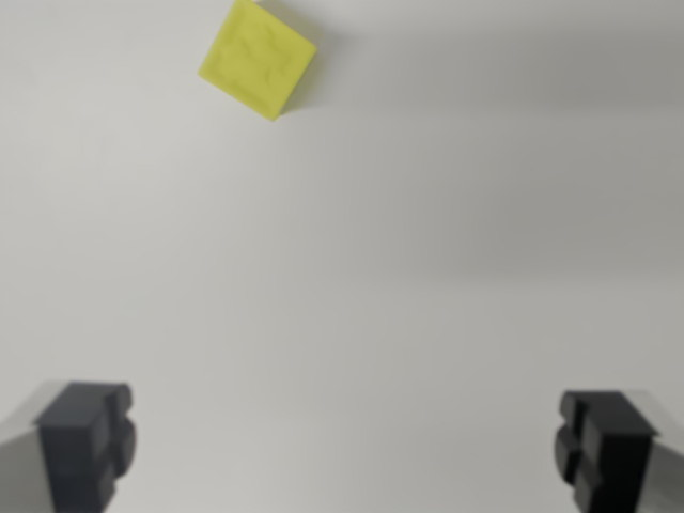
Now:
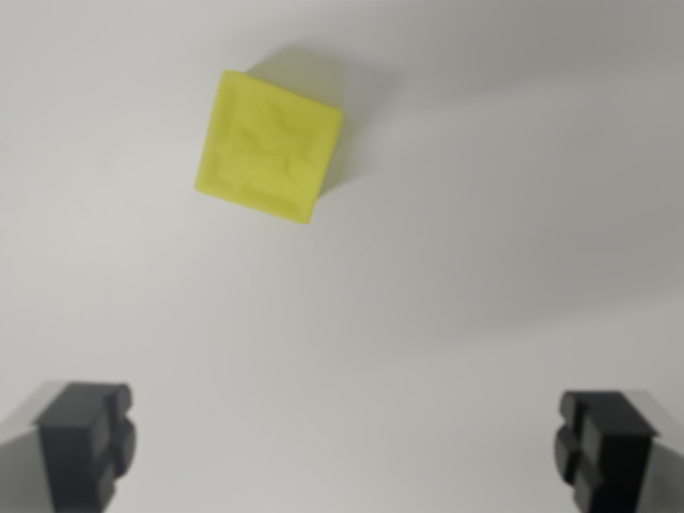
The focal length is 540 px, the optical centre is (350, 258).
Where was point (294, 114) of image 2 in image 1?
[281, 39]
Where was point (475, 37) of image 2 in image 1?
[422, 24]
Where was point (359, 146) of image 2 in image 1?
[323, 82]
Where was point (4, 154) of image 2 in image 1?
[52, 17]
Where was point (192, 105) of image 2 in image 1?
[206, 17]
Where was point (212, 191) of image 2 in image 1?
[210, 79]
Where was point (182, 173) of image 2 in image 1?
[186, 67]
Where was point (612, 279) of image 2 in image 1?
[482, 229]
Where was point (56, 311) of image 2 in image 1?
[59, 151]
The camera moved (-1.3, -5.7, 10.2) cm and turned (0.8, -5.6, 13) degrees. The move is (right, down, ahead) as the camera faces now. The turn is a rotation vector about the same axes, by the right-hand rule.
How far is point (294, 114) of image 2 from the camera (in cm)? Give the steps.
Match in image 1: (281, 39)
Lens distortion: small
Without the rotation = (281, 39) rotated by (-0.8, 5.6, -13) degrees = (288, 65)
Parallax in y = 65 - 114 = -49 px
Pixels from centre = 65 - 258 = -193 px
Depth = (focal length * move down - pixels from centre * move ahead) / parallax = (540 * (-5.7) - (-193) * 10.2) / (-49) = (-3078 - (-1968.6)) / (-49) = -1109.4 / (-49) = 22.6 cm
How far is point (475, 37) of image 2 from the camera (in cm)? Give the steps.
Match in image 1: (422, 24)
Lens distortion: small
Without the rotation = (422, 24) rotated by (-0.8, 5.6, -13) degrees = (421, 14)
Parallax in x = 421 - 475 = -54 px
Pixels from centre = 421 - 350 = 71 px
Depth = (focal length * move right - pixels from centre * move ahead) / parallax = (540 * (-1.3) - 71 * 10.2) / (-54) = (-702 - 724.2) / (-54) = -1426.2 / (-54) = 26.4 cm
